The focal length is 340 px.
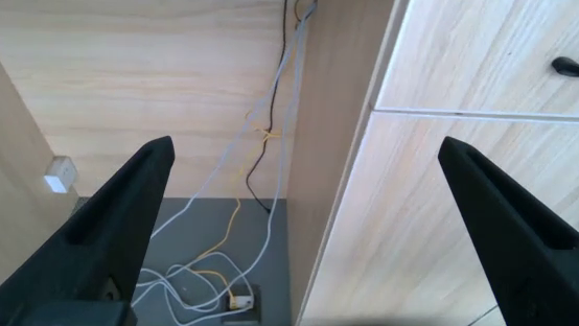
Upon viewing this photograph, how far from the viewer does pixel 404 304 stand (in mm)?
722

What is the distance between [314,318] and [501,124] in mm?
577

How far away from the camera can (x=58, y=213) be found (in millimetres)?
1062

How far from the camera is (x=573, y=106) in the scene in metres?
0.363

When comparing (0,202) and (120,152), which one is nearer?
(0,202)

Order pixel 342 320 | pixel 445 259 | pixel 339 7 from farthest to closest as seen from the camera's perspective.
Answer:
pixel 342 320 > pixel 445 259 > pixel 339 7

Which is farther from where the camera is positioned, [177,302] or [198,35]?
[177,302]

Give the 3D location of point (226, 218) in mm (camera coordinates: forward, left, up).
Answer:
(1165, 207, -187)

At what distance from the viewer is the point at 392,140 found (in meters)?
0.389

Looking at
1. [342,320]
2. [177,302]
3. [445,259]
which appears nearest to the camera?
[445,259]

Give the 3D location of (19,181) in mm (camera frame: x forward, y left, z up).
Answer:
(900, 692, -47)

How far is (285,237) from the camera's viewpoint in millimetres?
1135

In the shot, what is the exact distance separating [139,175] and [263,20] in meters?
0.747

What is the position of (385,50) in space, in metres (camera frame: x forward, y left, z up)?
(0.327, -0.088, 0.103)

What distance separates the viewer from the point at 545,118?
37.3 centimetres

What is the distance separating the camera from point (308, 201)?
2.403 feet

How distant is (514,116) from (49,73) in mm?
974

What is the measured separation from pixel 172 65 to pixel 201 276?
60.5 cm

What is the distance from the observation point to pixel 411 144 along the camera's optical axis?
1.292 feet

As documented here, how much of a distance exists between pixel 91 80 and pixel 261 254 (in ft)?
2.217

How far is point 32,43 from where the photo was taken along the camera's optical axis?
0.809m

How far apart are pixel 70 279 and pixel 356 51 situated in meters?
0.392
